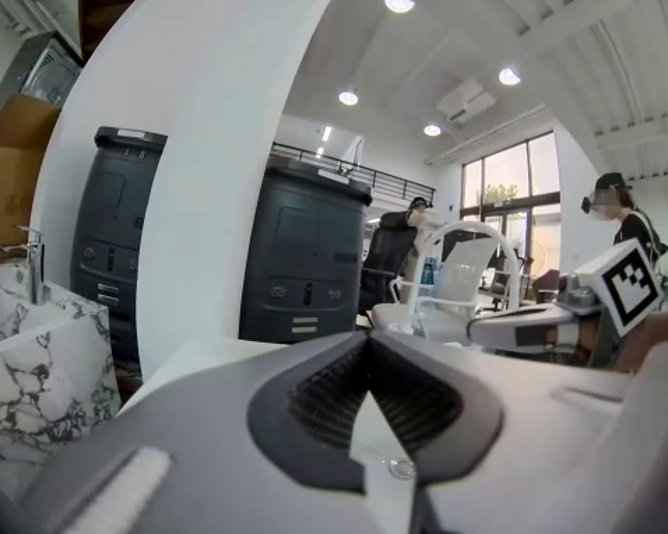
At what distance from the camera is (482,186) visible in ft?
15.980

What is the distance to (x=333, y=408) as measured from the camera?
87 mm

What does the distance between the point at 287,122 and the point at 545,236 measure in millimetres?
7284

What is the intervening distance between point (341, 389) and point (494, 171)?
268.53 inches

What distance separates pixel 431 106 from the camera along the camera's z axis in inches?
163.73

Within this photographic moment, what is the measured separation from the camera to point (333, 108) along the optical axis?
16.392 ft

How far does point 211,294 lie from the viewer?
1.435ft

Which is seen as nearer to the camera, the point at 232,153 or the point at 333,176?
the point at 232,153

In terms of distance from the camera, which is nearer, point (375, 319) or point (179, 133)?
point (179, 133)

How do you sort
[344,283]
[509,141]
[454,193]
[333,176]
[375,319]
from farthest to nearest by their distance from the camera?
1. [454,193]
2. [509,141]
3. [375,319]
4. [344,283]
5. [333,176]

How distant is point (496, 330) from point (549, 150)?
5.998 meters

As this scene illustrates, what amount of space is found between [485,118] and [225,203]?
21.249ft

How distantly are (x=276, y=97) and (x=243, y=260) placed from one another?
0.488 meters

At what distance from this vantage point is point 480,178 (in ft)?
16.237

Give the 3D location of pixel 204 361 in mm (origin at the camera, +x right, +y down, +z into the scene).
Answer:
(-252, 189, 378)

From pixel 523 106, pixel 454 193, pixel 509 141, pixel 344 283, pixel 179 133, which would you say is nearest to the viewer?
pixel 179 133

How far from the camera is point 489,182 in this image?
183.65 inches

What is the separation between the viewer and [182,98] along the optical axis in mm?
355

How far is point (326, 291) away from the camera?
85.2 centimetres

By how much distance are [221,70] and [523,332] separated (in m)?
0.748

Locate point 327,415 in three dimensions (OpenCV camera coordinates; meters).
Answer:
(-0.004, 0.064, 0.084)

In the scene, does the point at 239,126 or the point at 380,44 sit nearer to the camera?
the point at 239,126

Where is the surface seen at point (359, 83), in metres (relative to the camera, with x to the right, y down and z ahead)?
(0.540, -4.612, 4.055)
